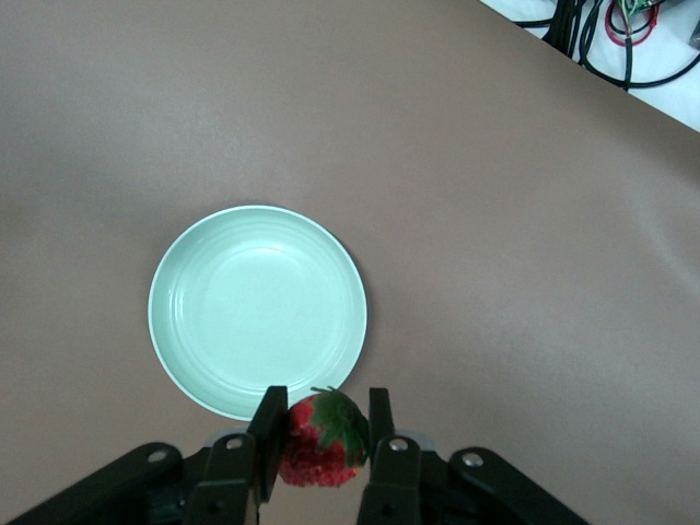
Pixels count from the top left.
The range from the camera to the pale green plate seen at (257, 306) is 40.3 cm.
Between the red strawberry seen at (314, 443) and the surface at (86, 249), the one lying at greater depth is the surface at (86, 249).
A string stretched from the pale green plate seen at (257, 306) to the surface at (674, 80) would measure 45.6 cm.
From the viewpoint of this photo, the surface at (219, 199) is 40.2 cm away.
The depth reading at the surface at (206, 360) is 40.2 cm.
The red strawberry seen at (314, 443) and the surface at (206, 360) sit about 29.9 cm from each other.
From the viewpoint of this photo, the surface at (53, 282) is 40.5 cm away.
